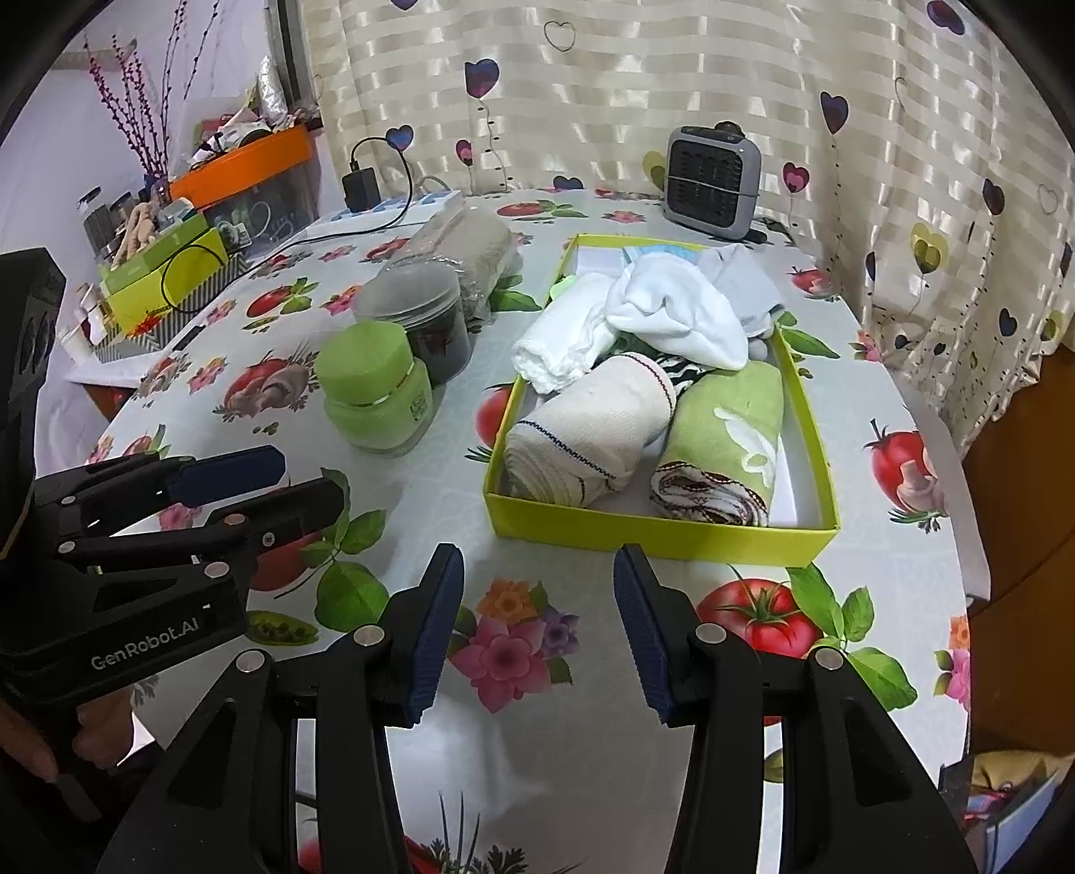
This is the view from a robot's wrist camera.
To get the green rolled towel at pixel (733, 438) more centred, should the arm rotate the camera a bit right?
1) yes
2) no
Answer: 1)
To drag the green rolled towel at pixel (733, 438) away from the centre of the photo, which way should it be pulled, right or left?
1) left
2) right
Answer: 2)
